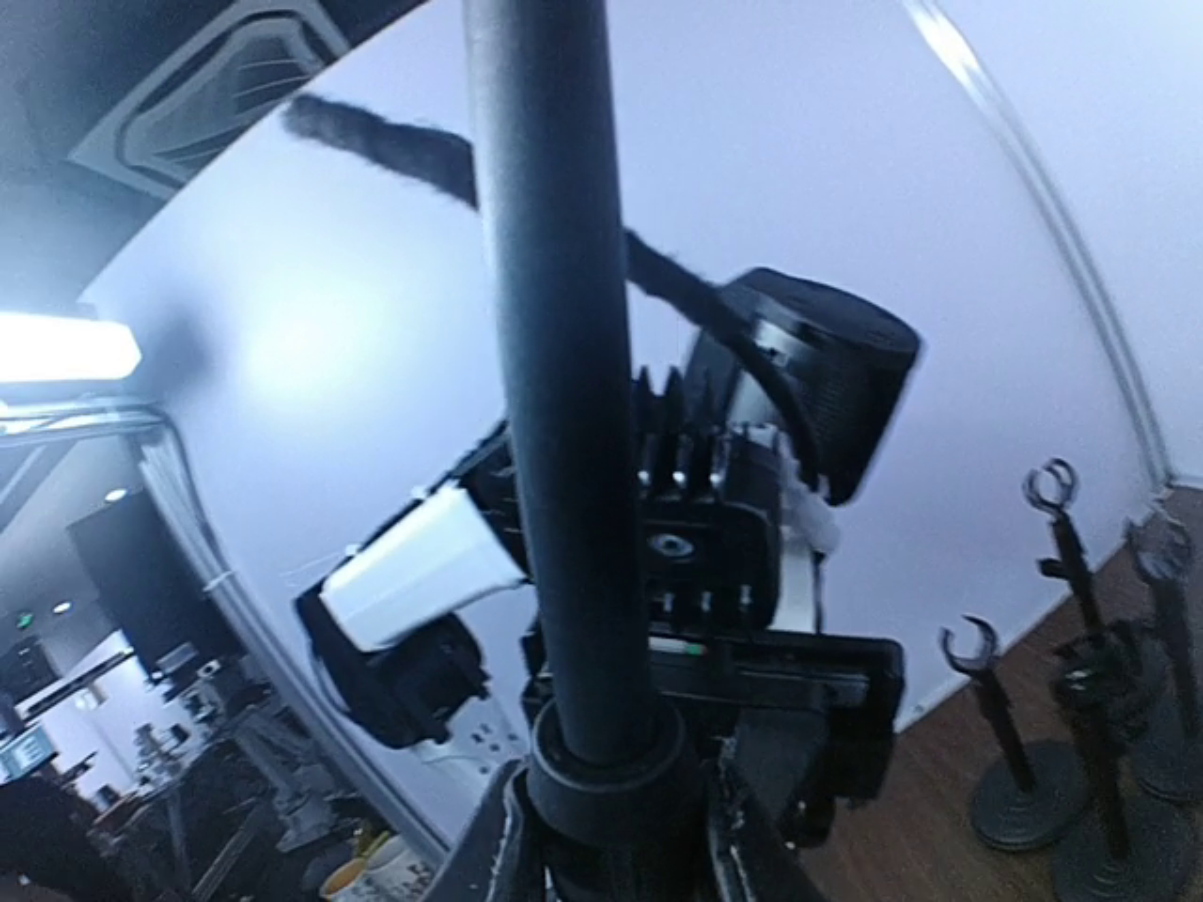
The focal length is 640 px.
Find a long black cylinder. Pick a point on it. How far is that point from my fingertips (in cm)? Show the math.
Where the fingertips would meet: at (621, 788), depth ≈ 9.2 cm
Long black cylinder: at (540, 57), depth ≈ 4.2 cm
Forward = object depth - fingertip depth = 4.2 - 9.2 = -5.0 cm
Right of the fingertips ≈ -0.7 cm
Down from the fingertips ≈ -8.4 cm
Total distance = √(forward² + right² + down²) = √((-5.0)² + (-0.7)² + (-8.4)²) = 9.8 cm
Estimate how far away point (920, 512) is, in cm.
62.0
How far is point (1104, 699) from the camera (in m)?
0.242
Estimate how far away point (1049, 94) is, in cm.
49.5
